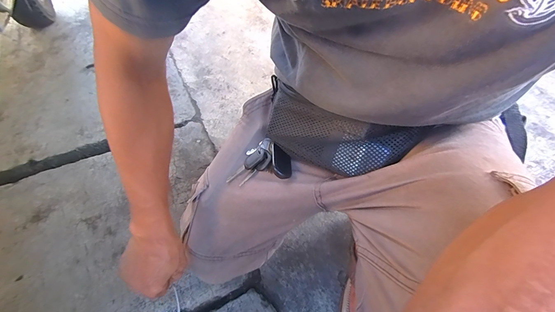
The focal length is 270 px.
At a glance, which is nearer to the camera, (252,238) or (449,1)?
(449,1)

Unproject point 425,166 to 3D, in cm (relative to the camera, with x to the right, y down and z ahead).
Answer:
(14.7, 1.0, 27.2)

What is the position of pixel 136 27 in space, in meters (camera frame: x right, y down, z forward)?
(-0.117, -0.106, 0.226)

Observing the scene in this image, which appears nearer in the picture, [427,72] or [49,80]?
[427,72]

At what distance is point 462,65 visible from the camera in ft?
0.612

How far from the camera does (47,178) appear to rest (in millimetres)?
707

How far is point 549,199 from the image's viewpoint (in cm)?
14.6

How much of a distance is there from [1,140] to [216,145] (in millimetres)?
617

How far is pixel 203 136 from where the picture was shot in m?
0.795

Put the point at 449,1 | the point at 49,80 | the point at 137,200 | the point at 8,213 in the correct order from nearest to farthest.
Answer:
the point at 449,1 < the point at 137,200 < the point at 8,213 < the point at 49,80

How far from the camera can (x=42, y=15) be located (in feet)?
4.167

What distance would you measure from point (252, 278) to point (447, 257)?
0.471 meters

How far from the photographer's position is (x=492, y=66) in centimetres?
17.6

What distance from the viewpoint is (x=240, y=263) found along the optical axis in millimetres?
447

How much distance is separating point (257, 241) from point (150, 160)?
198 mm

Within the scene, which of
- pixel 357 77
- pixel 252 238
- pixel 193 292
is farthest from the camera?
pixel 193 292

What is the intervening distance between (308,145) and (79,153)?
0.746 m

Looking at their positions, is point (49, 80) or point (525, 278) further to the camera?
point (49, 80)

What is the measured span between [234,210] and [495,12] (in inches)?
13.80

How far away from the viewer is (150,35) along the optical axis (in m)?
0.236

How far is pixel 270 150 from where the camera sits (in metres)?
0.402

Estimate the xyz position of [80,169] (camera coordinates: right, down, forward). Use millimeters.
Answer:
(-523, 35, 723)

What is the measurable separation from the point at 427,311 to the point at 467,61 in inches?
6.24
